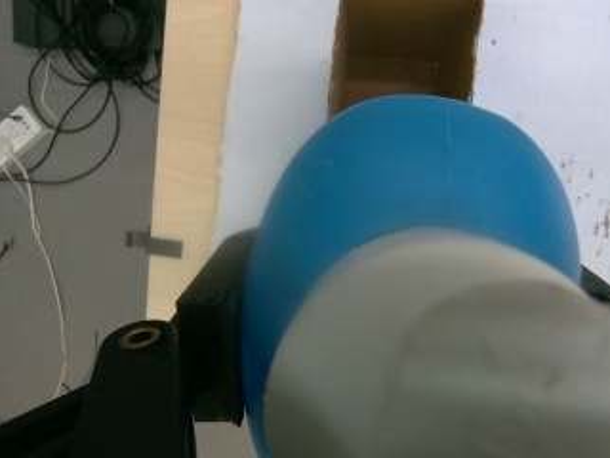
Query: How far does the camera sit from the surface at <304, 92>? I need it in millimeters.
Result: Roughly 463 millimeters
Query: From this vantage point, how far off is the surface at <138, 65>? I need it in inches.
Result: Roughly 46.3 inches
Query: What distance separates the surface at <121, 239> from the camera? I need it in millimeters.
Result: Roughly 1266 millimeters
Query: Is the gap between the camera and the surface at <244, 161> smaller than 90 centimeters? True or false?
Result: True
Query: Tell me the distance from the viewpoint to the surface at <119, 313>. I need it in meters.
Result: Roughly 1.289 meters
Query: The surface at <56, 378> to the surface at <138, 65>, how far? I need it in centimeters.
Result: Roughly 97.9 centimeters
